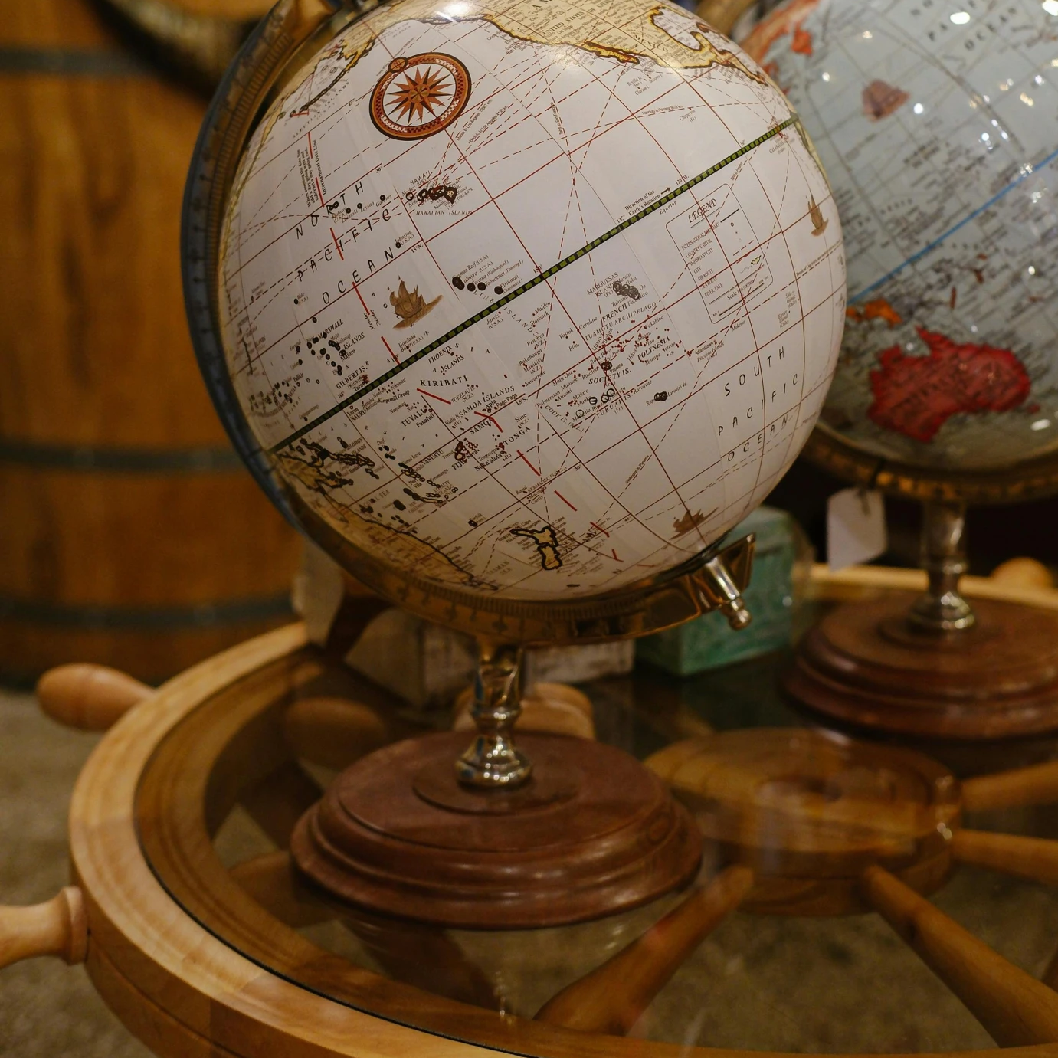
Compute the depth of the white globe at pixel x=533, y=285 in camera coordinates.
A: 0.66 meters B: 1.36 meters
B: 1.36 meters
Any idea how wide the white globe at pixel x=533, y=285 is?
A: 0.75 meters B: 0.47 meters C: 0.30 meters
C: 0.30 meters
